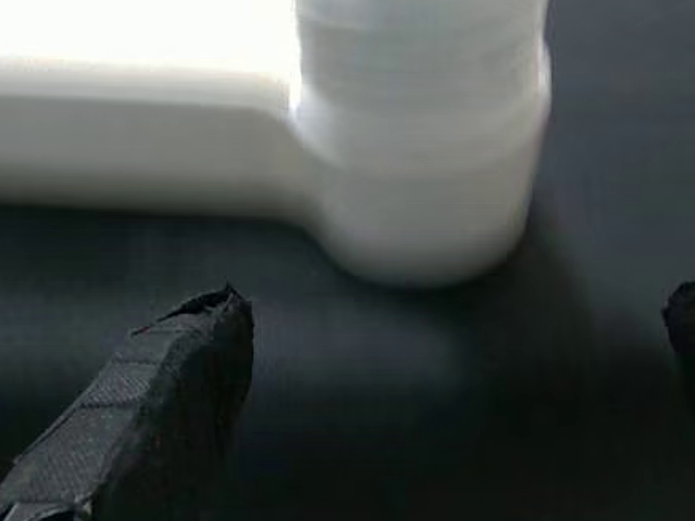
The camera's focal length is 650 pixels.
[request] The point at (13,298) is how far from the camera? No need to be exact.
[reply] 17 centimeters
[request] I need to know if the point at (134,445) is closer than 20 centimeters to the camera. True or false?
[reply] true
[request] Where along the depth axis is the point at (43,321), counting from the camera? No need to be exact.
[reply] 16 centimeters
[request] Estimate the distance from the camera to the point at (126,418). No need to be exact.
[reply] 7 centimeters
